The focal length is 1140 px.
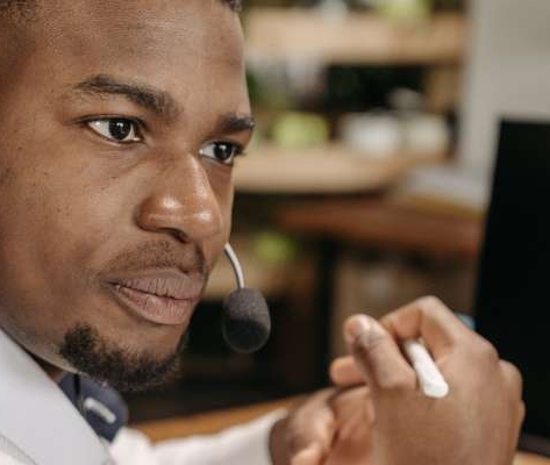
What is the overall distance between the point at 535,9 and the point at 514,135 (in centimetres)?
277

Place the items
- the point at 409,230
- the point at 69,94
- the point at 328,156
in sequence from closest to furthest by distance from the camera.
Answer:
the point at 69,94 < the point at 409,230 < the point at 328,156

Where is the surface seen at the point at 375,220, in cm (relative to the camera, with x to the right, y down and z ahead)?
(28, -3, 330)

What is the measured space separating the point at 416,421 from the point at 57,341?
0.93ft

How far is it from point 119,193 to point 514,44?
3331 millimetres

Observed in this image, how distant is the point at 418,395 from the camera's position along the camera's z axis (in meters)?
0.89

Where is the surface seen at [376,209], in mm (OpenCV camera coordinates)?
(303, -67, 3468)

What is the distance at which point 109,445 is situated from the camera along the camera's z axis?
102cm

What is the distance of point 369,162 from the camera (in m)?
3.88

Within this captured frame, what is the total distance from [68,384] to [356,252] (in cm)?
265

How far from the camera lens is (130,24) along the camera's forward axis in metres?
0.80

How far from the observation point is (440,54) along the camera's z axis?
4.01 m

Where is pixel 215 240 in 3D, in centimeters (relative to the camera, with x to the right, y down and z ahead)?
(-4, 1, 86)

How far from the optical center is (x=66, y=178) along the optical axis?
786 millimetres

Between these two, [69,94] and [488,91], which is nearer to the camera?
[69,94]

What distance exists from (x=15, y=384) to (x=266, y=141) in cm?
313

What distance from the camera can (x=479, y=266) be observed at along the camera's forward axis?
1.28 meters

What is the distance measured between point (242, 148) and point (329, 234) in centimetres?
252

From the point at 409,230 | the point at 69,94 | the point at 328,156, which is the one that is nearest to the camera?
the point at 69,94

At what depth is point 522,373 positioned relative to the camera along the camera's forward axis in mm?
1231

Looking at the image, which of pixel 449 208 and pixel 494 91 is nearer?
pixel 449 208

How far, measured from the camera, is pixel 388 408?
0.91m
